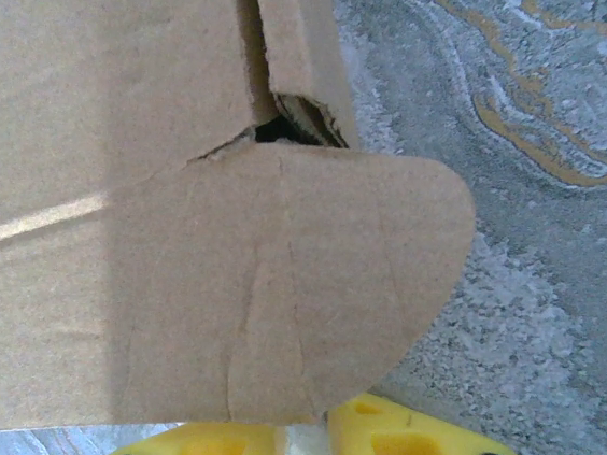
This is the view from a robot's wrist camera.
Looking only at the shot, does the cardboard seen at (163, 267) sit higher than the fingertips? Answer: Yes.
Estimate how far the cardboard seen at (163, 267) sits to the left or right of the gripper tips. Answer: Maybe 0.022 meters left.
